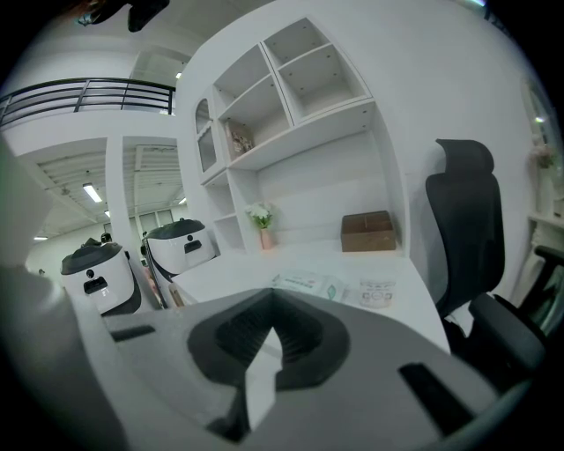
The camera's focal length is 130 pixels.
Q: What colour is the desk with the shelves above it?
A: White
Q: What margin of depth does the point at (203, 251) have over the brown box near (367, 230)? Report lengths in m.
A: Around 0.65 m.
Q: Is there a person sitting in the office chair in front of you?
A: No, it's empty.
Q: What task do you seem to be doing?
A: Possibly handling packets on a desk
